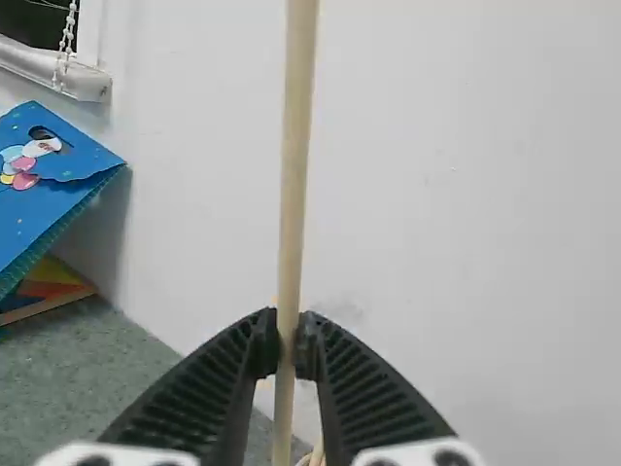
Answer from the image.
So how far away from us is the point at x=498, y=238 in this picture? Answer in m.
0.32 m
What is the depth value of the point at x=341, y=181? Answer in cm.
36 cm
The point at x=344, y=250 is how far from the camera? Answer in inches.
15 in
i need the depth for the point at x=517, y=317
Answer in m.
0.33 m
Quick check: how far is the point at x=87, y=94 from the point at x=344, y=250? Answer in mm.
307 mm
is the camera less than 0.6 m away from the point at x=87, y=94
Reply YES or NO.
YES
